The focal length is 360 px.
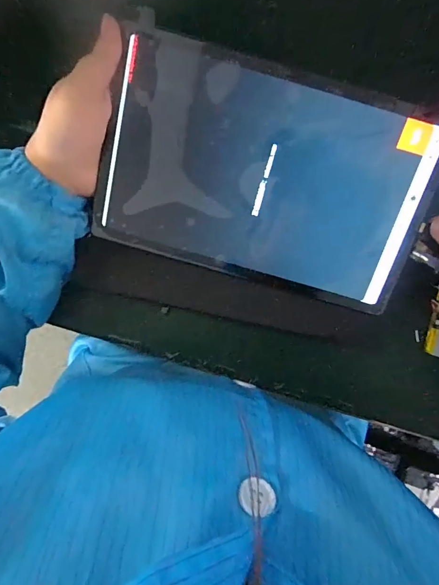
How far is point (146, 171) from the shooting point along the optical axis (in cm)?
26.6

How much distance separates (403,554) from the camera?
185mm

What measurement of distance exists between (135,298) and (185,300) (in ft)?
0.14

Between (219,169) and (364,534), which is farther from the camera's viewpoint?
(219,169)

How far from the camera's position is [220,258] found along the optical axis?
0.28 meters

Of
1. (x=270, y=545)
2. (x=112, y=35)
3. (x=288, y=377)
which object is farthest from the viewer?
(x=288, y=377)

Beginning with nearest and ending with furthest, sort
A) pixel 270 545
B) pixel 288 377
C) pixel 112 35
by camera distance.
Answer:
pixel 270 545
pixel 112 35
pixel 288 377

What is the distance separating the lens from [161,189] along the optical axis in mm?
270

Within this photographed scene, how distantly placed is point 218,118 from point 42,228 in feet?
0.48

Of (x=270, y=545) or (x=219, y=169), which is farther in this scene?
(x=219, y=169)

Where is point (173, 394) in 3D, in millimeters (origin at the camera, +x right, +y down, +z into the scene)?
(-29, 65, 236)

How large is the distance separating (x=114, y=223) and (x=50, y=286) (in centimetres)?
6.9

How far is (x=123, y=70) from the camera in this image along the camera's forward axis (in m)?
0.24

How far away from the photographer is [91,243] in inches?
12.20

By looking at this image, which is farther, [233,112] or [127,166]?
[127,166]

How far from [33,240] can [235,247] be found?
0.472 feet

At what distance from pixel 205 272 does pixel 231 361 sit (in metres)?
0.08

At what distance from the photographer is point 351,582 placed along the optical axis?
0.553 ft

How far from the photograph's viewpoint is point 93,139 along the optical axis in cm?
25.8

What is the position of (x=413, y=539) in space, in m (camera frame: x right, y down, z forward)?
(0.106, 0.135, 0.193)

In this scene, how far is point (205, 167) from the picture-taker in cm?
25.8

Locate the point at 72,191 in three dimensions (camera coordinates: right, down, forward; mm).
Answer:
(-108, -76, 271)

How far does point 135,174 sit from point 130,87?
0.06 m
